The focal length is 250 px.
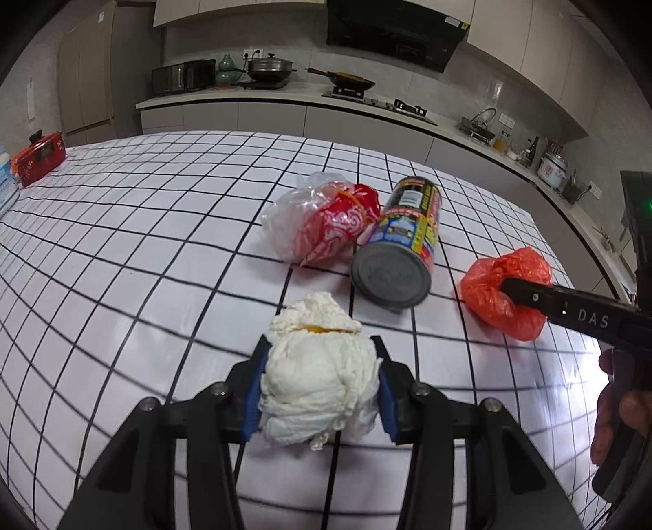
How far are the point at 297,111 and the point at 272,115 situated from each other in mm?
152

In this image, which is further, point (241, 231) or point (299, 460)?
point (241, 231)

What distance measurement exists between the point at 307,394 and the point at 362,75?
2.005 metres

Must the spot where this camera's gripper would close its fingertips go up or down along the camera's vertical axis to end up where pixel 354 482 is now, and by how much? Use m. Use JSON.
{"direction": "down", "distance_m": 0.063}

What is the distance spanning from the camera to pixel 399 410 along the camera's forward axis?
69 mm

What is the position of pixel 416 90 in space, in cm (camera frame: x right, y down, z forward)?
(72.7, -139.1, 135.4)

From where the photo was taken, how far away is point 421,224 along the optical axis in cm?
15.1

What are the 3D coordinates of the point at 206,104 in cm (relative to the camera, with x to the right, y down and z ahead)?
(-70.5, -109.3, 117.5)

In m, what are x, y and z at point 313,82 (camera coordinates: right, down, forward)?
(-0.035, -1.467, 1.446)

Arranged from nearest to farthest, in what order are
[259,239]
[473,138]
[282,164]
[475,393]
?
[475,393], [259,239], [282,164], [473,138]

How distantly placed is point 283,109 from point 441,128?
93.7cm

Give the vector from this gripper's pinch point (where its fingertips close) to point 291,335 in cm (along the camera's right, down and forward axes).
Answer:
(-1.1, -1.1, -3.0)

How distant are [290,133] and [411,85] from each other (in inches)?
40.25

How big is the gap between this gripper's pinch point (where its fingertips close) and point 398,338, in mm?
54

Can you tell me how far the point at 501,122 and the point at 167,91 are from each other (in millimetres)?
2609

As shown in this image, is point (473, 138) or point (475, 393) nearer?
point (475, 393)

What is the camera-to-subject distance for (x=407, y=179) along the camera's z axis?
210mm

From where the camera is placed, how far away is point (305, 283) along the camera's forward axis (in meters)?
0.169

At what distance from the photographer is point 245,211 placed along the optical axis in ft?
0.704

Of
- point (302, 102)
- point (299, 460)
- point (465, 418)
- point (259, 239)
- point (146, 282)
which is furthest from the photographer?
point (302, 102)

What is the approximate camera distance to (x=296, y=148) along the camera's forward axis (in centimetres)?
33.7

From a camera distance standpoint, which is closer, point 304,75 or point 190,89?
point 190,89

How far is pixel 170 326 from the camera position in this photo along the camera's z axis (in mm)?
131

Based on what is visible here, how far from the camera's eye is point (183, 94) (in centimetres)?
118.7

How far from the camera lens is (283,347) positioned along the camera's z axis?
9.6 cm

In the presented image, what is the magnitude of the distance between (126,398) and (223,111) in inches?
64.56

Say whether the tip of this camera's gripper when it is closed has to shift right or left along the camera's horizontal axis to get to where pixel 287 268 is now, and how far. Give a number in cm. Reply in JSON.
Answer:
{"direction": "left", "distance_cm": 2.2}
